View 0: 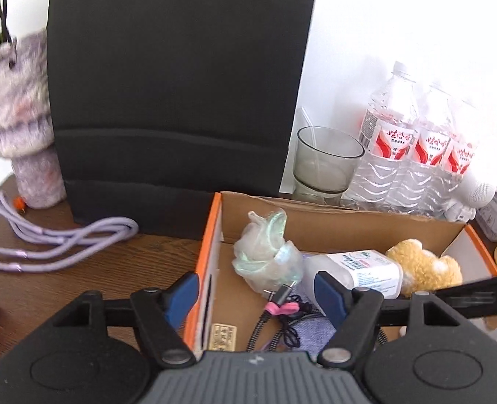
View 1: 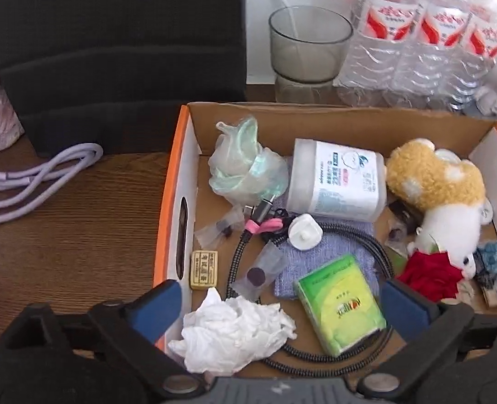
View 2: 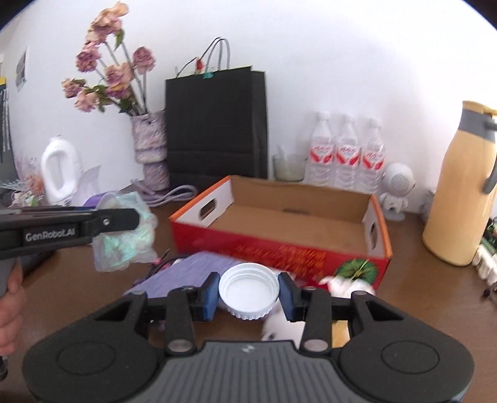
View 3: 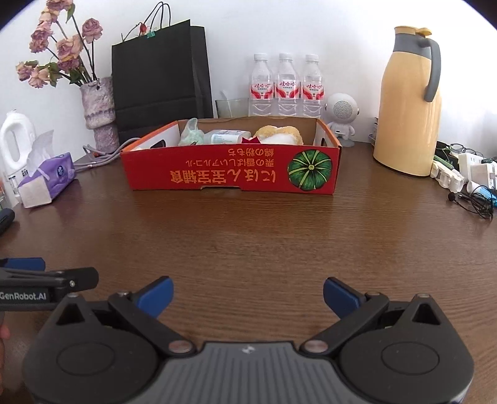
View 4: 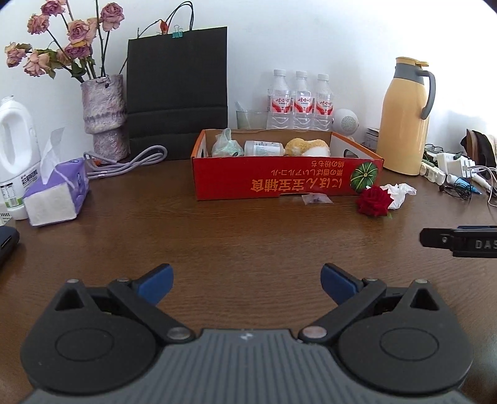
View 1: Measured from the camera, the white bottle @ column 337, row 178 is 278 millimetres away.
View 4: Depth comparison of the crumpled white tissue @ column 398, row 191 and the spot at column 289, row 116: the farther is the spot at column 289, row 116.
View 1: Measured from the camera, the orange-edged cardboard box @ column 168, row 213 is 236 millimetres away.
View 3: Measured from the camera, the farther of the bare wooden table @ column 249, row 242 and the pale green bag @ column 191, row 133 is the pale green bag.
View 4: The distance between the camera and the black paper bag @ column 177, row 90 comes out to 475 millimetres.
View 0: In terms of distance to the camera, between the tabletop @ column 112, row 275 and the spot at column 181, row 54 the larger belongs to the tabletop @ column 112, row 275.
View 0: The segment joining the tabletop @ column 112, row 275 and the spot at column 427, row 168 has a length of 412 millimetres.
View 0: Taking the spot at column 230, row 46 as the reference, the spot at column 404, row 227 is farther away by 91 millimetres.
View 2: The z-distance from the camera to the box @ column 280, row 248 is 299 millimetres.
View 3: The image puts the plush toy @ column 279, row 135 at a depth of 387 millimetres.
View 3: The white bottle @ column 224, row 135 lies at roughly 427 millimetres from the camera.
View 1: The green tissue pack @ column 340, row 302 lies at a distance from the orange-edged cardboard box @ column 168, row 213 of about 140 millimetres.
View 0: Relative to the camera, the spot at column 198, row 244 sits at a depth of 308 millimetres.
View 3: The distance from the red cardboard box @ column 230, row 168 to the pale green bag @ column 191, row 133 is 203 millimetres.
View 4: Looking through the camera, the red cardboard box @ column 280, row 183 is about 357 millimetres away.
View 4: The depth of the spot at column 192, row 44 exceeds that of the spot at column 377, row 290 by 348 millimetres.
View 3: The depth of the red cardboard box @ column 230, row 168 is 308 millimetres.
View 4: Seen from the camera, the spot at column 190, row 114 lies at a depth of 504 millimetres.
